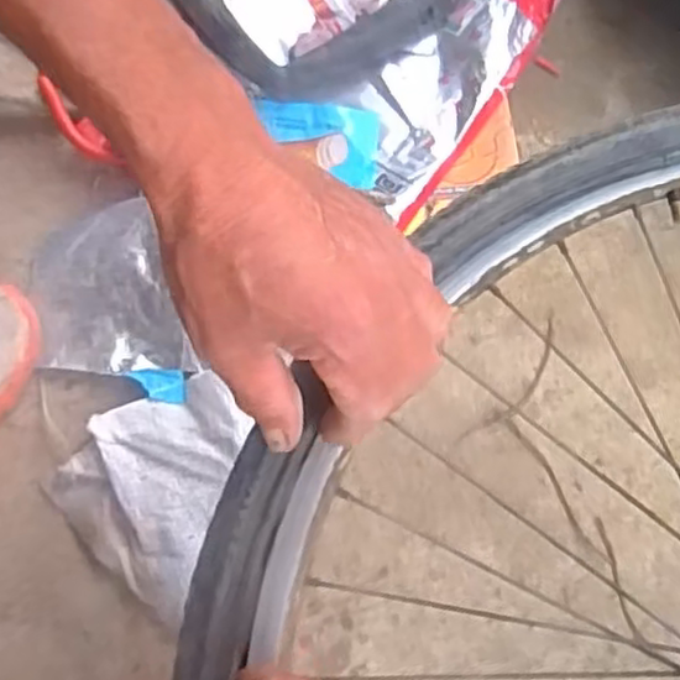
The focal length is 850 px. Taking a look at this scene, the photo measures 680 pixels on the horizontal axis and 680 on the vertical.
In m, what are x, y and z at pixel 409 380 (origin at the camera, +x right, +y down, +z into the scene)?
(0.030, 0.015, 0.358)

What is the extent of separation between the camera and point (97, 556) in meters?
0.567

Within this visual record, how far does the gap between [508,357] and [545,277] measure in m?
0.064

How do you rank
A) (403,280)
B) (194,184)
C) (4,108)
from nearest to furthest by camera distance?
(194,184)
(403,280)
(4,108)

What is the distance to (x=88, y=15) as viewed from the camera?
28.3 cm

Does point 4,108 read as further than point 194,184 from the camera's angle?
Yes

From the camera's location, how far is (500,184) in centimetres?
40.8

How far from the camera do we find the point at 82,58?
286 mm

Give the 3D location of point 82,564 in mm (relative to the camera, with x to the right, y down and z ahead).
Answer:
(-156, 135, 569)

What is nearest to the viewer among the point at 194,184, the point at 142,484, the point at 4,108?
the point at 194,184

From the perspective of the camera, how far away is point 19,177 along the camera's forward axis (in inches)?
24.92

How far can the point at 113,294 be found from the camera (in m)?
0.605

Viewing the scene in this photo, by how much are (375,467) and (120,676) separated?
0.194m

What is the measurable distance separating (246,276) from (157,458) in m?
0.285

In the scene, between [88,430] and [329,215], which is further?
[88,430]

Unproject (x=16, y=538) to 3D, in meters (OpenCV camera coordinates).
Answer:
(-0.198, 0.120, 0.576)

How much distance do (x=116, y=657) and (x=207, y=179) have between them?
0.359 meters

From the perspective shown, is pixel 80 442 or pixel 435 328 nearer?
pixel 435 328

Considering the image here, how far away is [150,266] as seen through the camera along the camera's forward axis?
0.608m

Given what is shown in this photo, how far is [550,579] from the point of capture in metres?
0.548

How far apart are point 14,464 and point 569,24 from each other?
51.7 centimetres

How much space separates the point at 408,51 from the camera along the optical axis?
0.650m

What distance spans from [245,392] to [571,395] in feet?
0.973
